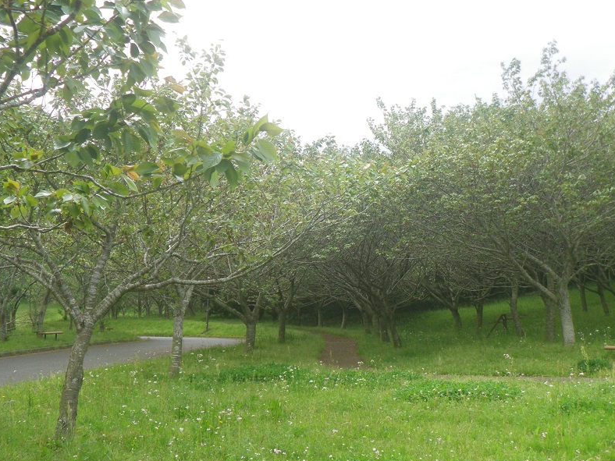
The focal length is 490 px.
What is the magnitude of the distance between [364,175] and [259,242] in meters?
2.96

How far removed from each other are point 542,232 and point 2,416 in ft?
55.5

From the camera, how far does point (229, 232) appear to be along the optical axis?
10.3 m

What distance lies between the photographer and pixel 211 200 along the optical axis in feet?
29.1

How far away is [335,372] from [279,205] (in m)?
5.23

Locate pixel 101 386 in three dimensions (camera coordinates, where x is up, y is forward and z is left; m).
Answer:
(-3.89, 12.27, 5.13)

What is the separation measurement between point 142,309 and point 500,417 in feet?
174

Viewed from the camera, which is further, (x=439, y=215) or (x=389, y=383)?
(x=439, y=215)

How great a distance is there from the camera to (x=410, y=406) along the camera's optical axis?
371 inches

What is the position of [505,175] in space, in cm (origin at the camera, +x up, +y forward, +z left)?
(167, 1473, -597)

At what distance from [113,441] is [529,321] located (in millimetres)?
23257

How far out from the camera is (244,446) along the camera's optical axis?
23.5 feet

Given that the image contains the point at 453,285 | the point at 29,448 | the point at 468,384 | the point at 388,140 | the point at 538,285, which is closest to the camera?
the point at 29,448

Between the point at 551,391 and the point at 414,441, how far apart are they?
432 cm

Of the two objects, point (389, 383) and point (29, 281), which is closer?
point (389, 383)

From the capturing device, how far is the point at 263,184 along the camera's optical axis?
37.0 ft

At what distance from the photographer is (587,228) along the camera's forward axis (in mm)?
15348

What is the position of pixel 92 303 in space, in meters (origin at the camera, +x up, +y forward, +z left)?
(-1.24, 8.39, 3.62)

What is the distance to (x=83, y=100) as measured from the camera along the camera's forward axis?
31.0 feet

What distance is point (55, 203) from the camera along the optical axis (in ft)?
11.6

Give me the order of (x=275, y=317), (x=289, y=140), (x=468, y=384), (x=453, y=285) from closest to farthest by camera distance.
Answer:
(x=468, y=384)
(x=289, y=140)
(x=453, y=285)
(x=275, y=317)

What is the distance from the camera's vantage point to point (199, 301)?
3939 cm
